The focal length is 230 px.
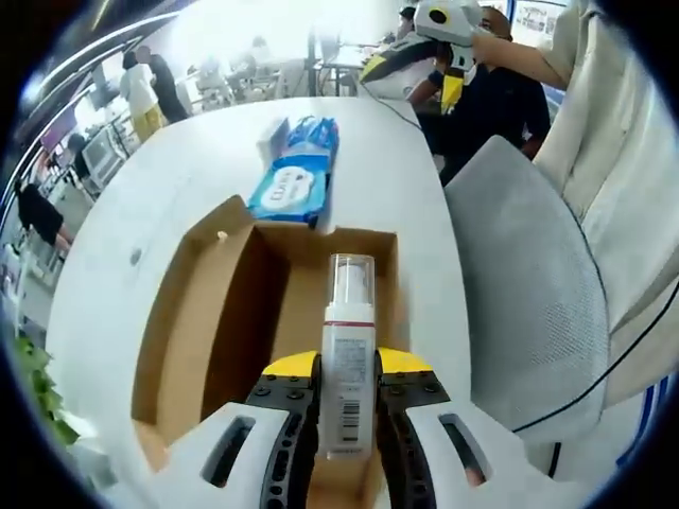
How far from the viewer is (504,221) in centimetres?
27.6

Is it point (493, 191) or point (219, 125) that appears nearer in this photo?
point (493, 191)

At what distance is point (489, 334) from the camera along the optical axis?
25.0 cm

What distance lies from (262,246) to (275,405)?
207 millimetres

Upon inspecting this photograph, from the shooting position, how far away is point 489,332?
0.251 meters

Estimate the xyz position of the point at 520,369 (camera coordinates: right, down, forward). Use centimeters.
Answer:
(20.1, 13.6, 17.5)

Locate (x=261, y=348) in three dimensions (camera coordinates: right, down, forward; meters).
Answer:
(-0.102, 0.113, 0.234)

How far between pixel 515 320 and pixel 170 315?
1.538 ft

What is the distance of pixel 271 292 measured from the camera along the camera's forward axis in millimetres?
267

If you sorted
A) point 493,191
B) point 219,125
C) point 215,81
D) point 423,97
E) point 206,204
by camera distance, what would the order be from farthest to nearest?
point 215,81
point 423,97
point 219,125
point 206,204
point 493,191

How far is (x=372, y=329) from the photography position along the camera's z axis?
0.374 feet

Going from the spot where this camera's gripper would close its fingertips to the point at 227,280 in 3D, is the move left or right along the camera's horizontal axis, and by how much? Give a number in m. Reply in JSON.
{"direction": "left", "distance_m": 0.113}

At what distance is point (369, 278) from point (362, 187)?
285mm

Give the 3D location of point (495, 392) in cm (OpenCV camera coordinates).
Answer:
(18.1, 17.2, 18.8)

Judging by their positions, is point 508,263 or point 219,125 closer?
point 508,263

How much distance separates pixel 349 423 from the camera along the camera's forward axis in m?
0.084

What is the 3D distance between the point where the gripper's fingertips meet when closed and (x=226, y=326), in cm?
12.5

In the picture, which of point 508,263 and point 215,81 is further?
point 215,81

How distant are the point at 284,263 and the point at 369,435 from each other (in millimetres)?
238

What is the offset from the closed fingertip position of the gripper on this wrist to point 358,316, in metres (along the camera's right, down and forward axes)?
(0.008, -0.016, -0.008)

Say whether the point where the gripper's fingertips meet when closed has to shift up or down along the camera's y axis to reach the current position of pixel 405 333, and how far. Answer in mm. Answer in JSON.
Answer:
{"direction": "down", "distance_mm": 48}

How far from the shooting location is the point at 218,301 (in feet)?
0.616

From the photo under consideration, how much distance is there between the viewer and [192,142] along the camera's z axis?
529 millimetres

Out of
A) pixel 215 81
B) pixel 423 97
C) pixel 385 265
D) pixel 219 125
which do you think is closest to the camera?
pixel 385 265

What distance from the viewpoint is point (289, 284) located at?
28.5cm

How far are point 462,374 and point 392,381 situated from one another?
0.214 metres

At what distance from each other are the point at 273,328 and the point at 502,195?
378mm
